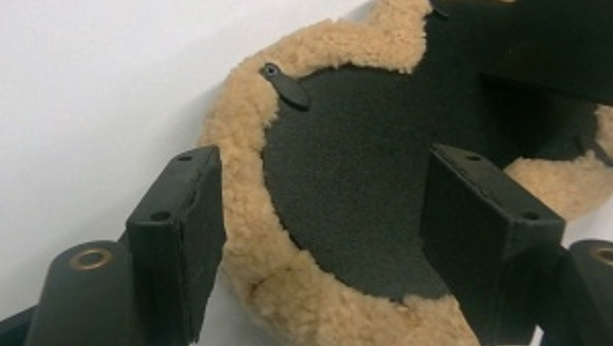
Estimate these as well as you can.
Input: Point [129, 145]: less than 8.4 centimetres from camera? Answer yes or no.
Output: no
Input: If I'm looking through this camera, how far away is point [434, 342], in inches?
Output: 5.1 inches
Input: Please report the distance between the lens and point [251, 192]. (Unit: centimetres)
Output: 13.6 centimetres
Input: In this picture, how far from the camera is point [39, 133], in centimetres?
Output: 15.2 centimetres
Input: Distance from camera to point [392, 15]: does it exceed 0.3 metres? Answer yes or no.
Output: no
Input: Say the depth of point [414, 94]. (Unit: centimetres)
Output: 17.8 centimetres
